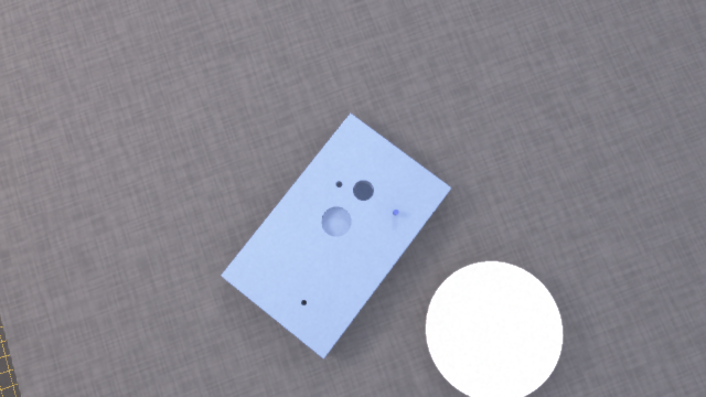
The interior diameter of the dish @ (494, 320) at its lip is 99 mm.
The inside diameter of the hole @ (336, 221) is 23 mm.
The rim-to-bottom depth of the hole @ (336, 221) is 5 mm.
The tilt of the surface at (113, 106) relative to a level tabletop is 0°.
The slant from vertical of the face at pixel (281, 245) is 90°.
